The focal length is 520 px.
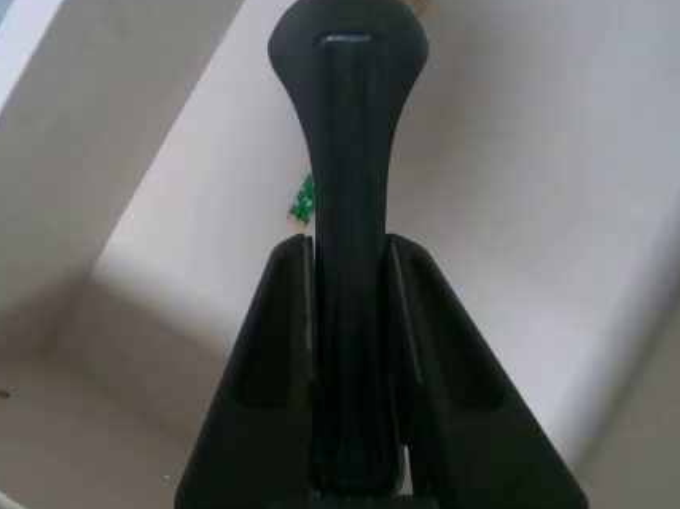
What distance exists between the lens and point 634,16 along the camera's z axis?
344 mm

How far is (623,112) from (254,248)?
0.826 feet

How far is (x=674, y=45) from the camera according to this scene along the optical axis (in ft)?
1.125

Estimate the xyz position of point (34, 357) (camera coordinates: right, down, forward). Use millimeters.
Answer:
(-192, 64, 314)

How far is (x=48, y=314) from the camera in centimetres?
31.1

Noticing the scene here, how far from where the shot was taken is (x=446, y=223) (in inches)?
13.47

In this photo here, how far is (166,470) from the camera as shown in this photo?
28.5 cm

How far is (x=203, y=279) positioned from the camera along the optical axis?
337 millimetres

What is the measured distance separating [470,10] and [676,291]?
218 millimetres

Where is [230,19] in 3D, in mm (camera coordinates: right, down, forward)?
(-71, -150, 332)

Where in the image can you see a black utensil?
(344, 75)

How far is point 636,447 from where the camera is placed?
291 mm

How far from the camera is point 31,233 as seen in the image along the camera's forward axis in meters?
0.253

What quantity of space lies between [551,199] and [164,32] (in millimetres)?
253

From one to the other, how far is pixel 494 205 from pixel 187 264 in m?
0.203

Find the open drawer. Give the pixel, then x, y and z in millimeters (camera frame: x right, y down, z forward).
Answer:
(567,186), at (145, -43, 344)
